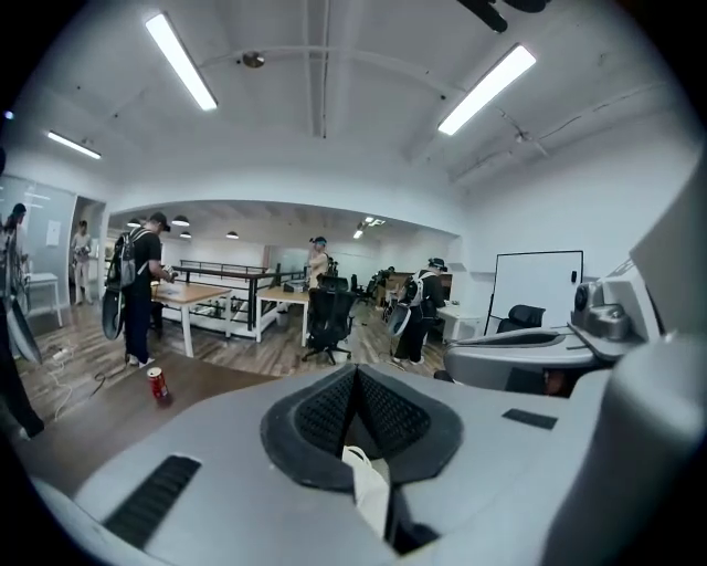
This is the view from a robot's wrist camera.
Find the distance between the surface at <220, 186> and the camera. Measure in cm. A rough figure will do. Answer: I'd say 203 cm.
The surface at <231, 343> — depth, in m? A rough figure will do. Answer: 2.00 m, roughly.
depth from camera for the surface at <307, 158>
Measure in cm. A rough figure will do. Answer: Its depth is about 224 cm.
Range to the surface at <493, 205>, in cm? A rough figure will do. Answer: Approximately 214 cm.
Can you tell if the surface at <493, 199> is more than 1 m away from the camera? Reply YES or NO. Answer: YES
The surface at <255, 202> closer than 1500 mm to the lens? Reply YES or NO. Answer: NO
